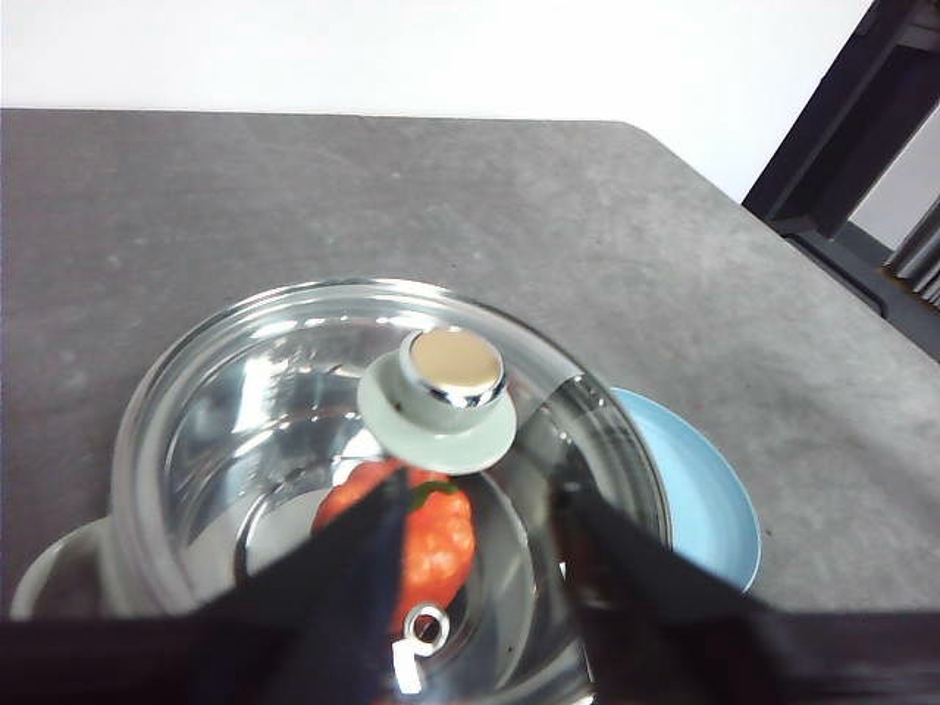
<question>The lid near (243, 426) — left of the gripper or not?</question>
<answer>Yep</answer>
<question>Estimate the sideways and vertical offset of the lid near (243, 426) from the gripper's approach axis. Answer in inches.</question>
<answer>4.8 inches to the left and 3.3 inches down</answer>
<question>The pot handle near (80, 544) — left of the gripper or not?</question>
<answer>Yep</answer>
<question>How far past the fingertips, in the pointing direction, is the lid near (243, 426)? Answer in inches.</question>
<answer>About 7.7 inches</answer>
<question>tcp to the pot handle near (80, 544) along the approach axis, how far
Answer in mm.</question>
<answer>About 95 millimeters</answer>
